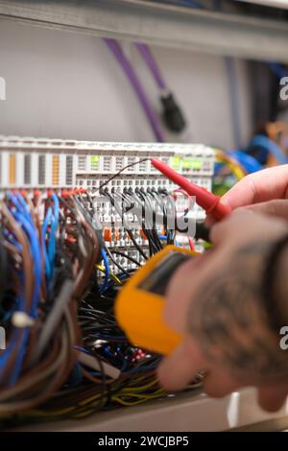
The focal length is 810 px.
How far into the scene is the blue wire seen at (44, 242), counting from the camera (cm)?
approximately 69.9 centimetres
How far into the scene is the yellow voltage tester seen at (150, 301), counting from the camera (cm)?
approximately 64.9 centimetres
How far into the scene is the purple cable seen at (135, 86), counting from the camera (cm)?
approximately 108.7 centimetres
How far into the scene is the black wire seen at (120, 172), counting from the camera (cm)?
approximately 79.9 centimetres
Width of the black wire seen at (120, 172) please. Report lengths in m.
approximately 0.002 metres
